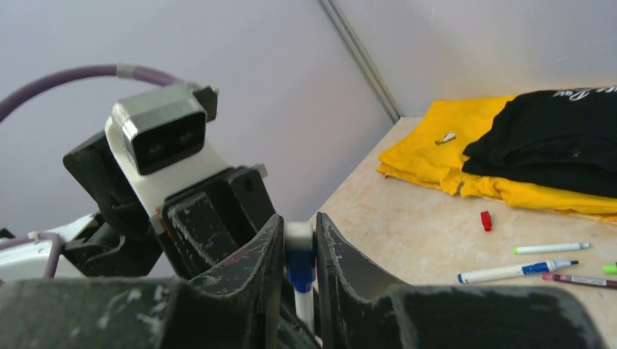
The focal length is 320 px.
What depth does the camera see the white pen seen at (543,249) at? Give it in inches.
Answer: 16.2 in.
